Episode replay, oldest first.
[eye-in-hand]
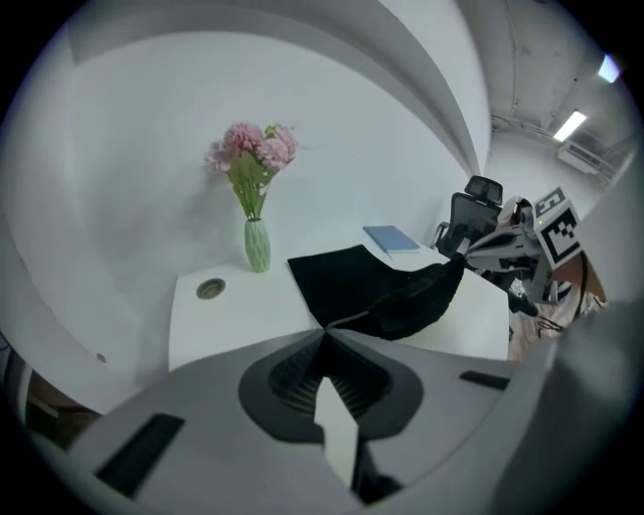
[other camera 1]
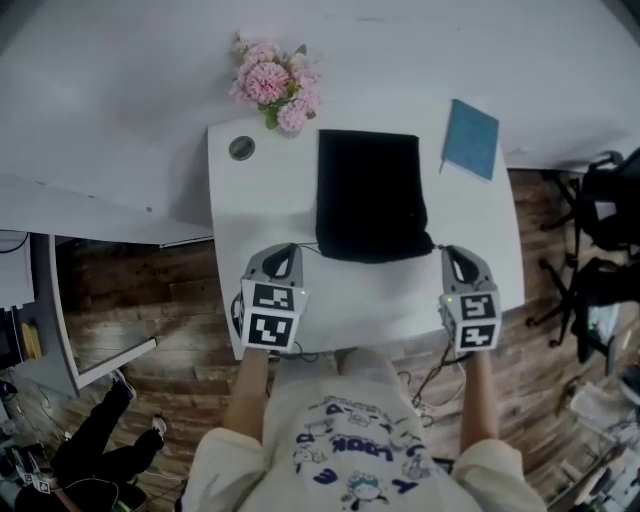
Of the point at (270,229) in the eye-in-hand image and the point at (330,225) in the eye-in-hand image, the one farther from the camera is the point at (330,225) in the eye-in-hand image.
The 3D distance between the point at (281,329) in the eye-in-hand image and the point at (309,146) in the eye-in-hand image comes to 0.430 m.
